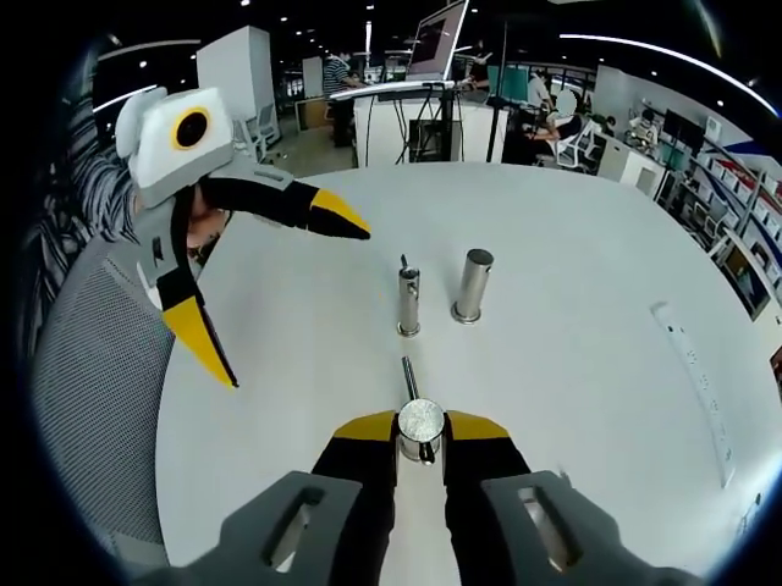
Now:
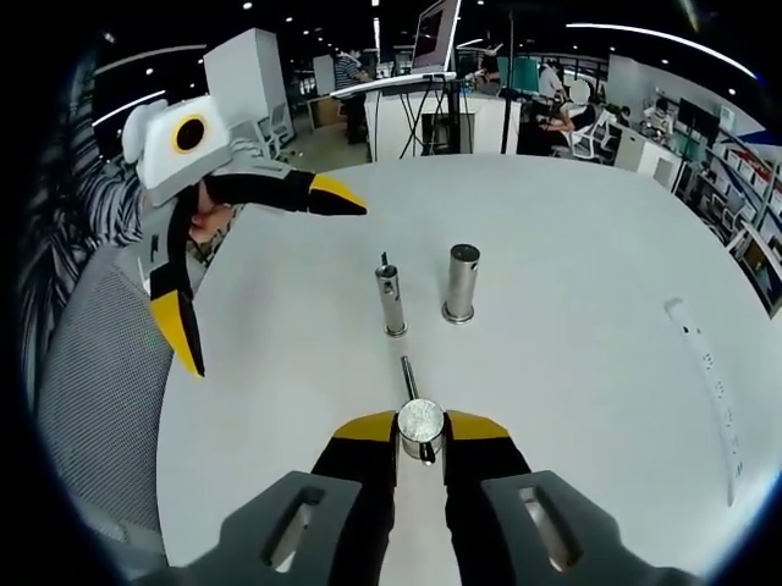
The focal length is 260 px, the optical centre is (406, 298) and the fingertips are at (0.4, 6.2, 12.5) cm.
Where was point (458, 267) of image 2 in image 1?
[472, 270]
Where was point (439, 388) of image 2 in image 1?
[442, 388]
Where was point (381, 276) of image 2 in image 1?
[404, 277]
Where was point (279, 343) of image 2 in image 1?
[286, 345]
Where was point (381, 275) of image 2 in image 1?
[405, 276]
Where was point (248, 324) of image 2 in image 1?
[251, 326]
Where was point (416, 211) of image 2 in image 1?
[416, 217]
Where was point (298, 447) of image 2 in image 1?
[301, 447]
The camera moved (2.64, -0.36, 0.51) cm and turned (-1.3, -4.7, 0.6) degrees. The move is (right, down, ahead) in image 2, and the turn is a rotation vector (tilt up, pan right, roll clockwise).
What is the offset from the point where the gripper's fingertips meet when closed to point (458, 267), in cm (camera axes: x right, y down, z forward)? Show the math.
Same point in image 1: (472, 270)
Lens distortion: small
With the camera's turn undone = (472, 270) rotated by (1.3, 4.7, -0.6) degrees = (495, 262)
Disparity in x = 495 − 458 = 37 px
Pixels from centre = 495 − 406 = 89 px
Depth = (focal length × move right − pixels from centre × move ahead) / disparity = (260 × 2.64 − 89 × 0.51) / 37 = (686.4 − 45.39) / 37 = 641.01 / 37 = 17.3 cm
Right of the camera = (x − centre x) × depth / focal length = (458 − 406) × 17.3 / 260 = 3.5 cm
Down from the camera = (y − centre y) × depth / focal length = (267 − 298) × 17.3 / 260 = -2.1 cm
From the fingertips = (right, down, depth) − fingertips = (3.5, -2.1, 17.3) − (0.4, 6.2, 12.5) = (3.1, -8.3, 4.8) cm
Would closing now pinch that exact spot? no
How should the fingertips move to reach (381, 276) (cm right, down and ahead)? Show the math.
Same point in image 1: (404, 277)
Lens distortion: small
With the camera's turn undone = (404, 277) rotated by (1.3, 4.7, -0.6) degrees = (425, 271)
Disparity in x = 425 − 381 = 44 px
Pixels from centre = 425 − 406 = 19 px
Depth = (focal length × move right − pixels from centre × move ahead) / disparity = (260 × 2.64 − 19 × 0.51) / 44 = (686.4 − 9.69) / 44 = 676.71 / 44 = 15.4 cm
Right of the camera = (x − centre x) × depth / focal length = (381 − 406) × 15.4 / 260 = -1.5 cm
Down from the camera = (y − centre y) × depth / focal length = (276 − 298) × 15.4 / 260 = -1.3 cm
From the fingertips = (right, down, depth) − fingertips = (-1.5, -1.3, 15.4) − (0.4, 6.2, 12.5) = (-1.9, -7.5, 2.9) cm
Would closing now pinch that exact spot? no
